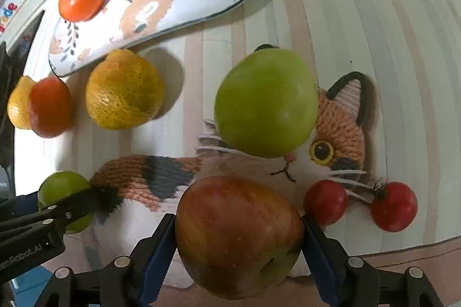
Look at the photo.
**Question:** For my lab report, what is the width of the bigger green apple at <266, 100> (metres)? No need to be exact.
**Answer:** 0.05

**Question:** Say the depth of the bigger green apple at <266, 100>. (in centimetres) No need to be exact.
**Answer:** 10

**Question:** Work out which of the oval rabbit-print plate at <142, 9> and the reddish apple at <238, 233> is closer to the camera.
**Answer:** reddish apple

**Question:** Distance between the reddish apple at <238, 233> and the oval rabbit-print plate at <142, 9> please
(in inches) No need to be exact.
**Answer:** 8

